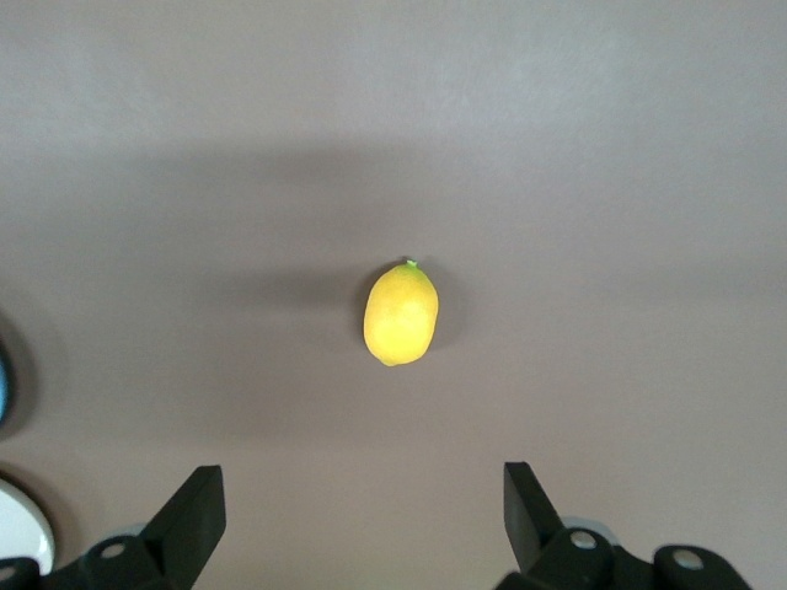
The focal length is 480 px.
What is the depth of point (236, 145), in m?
0.396
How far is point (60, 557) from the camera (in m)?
0.564
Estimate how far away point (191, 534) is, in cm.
12.4
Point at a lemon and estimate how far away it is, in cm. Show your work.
Pixel: (400, 318)
Opposite edges: (390, 365), (411, 261)
Size in the image = √((411 − 390)² + (365 − 261)²) = 106 px
Real size ≈ 8.9 cm
Distance from the camera = focal length × real size / size in the image = 480 × 8.9 / 106 = 40.3 cm
